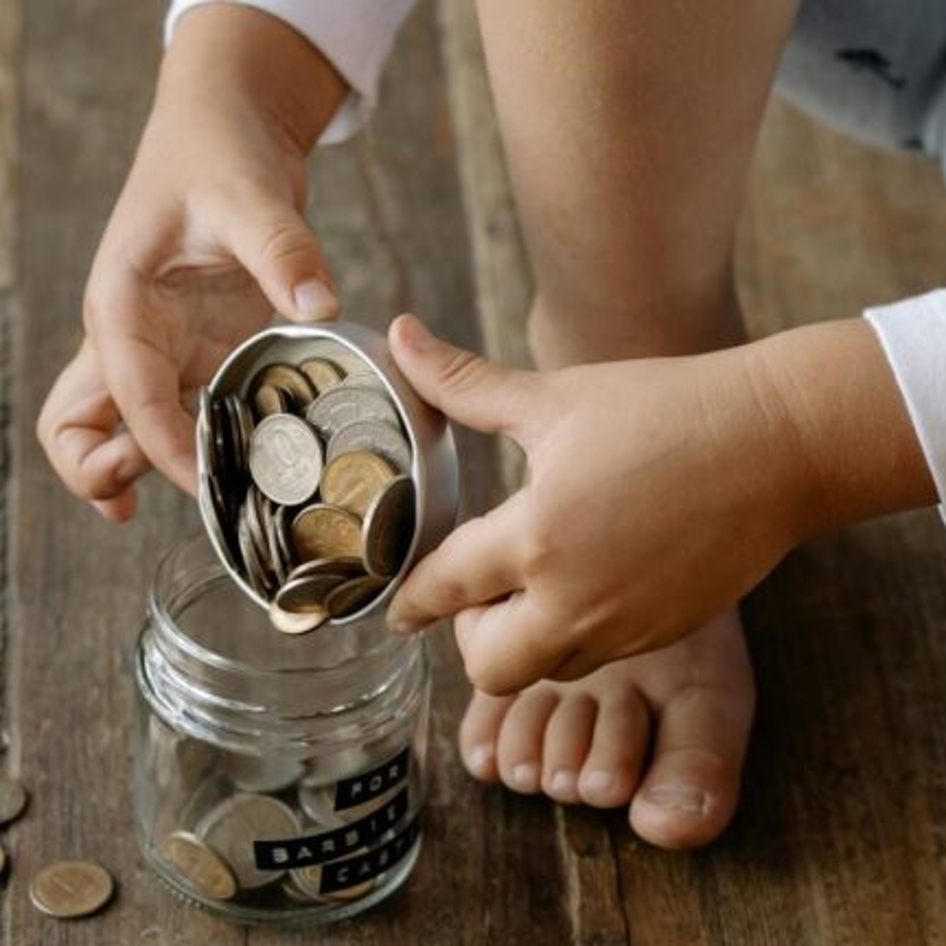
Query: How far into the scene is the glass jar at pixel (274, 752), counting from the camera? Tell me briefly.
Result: Looking through the camera, the glass jar at pixel (274, 752) is about 823 millimeters away.
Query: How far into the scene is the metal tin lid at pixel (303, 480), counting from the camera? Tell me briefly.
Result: Looking through the camera, the metal tin lid at pixel (303, 480) is about 764 millimeters away.
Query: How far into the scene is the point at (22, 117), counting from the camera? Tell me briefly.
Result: Looking through the camera, the point at (22, 117) is about 1087 millimeters away.
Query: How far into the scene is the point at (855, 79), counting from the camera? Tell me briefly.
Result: Looking through the camera, the point at (855, 79) is about 950 millimeters away.
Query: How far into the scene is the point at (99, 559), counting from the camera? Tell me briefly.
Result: Looking through the camera, the point at (99, 559) is about 927 millimeters away.
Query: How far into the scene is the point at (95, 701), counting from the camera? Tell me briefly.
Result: Looking through the camera, the point at (95, 701) is about 892 millimeters away.
